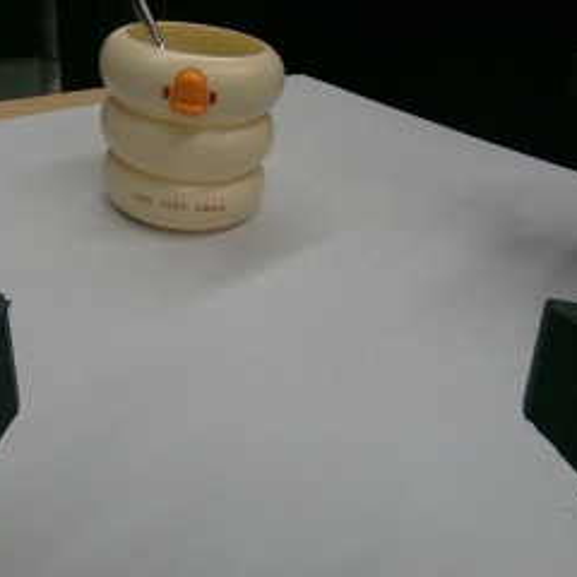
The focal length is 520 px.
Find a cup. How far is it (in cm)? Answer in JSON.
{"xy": [188, 128], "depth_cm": 27.3}
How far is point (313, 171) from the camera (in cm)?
41.6
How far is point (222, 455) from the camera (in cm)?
19.2
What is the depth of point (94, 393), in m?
0.208
